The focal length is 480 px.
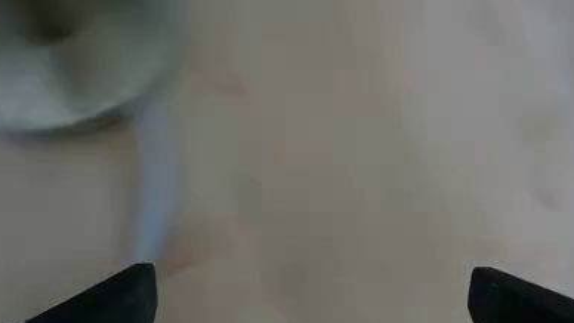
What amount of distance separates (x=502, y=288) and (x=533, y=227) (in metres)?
0.141

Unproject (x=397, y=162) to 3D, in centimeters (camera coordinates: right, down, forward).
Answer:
(4.6, 0.1, 20.4)

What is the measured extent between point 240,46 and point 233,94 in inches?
0.77

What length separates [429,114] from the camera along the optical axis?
0.695 ft

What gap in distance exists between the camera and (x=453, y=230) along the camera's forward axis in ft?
0.677

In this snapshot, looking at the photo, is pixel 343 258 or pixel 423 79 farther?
pixel 423 79

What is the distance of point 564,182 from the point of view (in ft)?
0.736

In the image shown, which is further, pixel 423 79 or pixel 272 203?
pixel 423 79

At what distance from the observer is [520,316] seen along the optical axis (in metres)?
0.087

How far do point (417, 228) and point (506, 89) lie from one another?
7.8cm

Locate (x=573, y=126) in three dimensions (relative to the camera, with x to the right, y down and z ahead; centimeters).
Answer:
(13.3, -1.6, 23.0)

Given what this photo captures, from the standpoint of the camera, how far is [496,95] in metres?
0.222

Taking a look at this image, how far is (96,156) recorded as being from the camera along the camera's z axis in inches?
6.85

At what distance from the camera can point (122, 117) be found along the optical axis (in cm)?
17.8

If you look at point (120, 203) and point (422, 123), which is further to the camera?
point (422, 123)

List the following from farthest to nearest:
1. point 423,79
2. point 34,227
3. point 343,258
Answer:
point 423,79 > point 343,258 > point 34,227

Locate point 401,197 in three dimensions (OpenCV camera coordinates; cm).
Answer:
(4.7, 1.5, 20.2)

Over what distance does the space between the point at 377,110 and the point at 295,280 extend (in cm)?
7.9

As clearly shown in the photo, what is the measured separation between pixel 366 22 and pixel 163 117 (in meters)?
0.095

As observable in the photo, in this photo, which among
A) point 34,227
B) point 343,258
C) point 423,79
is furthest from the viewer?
point 423,79

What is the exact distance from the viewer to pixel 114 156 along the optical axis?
6.91 inches

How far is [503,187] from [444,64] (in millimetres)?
60

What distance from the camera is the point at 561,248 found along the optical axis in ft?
0.718
